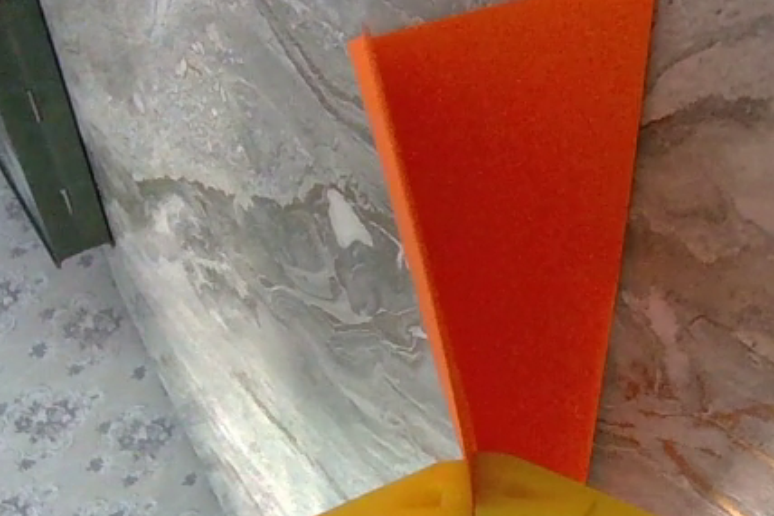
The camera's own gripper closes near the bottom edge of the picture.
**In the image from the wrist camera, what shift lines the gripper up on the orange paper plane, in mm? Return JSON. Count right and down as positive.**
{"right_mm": 4, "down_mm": -46}

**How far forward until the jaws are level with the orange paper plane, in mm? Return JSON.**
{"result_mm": 23}

